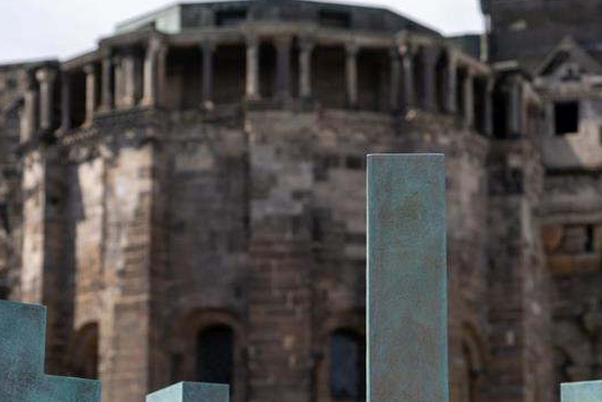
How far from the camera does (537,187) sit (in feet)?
133

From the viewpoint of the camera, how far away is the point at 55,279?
1520 inches

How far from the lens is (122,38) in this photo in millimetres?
37860

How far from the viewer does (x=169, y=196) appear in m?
37.5

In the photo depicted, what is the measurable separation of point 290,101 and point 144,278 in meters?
4.13

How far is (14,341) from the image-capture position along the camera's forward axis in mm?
16560

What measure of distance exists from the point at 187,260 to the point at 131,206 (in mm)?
1441

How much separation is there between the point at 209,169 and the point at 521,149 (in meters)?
6.37

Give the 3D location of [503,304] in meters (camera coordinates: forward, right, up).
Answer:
(38.86, 3.87, -1.98)

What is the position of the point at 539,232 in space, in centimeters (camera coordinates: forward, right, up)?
(4115, 482, -63)

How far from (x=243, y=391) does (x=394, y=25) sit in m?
8.12

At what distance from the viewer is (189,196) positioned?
3734 centimetres

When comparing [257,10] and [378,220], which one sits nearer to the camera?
[378,220]

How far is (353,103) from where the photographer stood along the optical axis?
37.6 meters

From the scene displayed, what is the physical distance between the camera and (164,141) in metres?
37.6

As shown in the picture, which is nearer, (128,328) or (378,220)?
(378,220)

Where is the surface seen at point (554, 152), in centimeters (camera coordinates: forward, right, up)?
(4120, 513, 98)

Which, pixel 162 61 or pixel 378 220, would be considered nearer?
pixel 378 220

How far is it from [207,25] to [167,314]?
19.1 ft

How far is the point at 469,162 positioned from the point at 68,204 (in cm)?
764

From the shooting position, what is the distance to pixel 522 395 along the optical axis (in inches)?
1507
